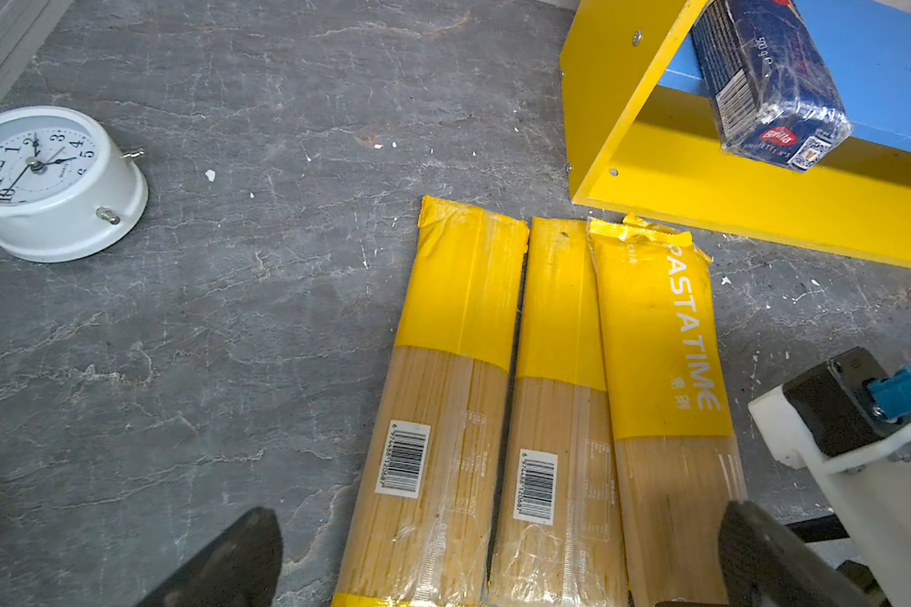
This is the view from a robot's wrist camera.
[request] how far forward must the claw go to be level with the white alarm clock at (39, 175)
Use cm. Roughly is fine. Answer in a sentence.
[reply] The remaining forward travel before the fingers are even with the white alarm clock at (39, 175) is 22 cm.
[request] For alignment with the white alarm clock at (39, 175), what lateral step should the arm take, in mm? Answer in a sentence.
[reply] Laterally, the white alarm clock at (39, 175) lies away from the gripper tips by 280 mm to the left.
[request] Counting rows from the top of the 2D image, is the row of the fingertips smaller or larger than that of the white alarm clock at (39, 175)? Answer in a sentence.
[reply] The row number is larger for the fingertips.
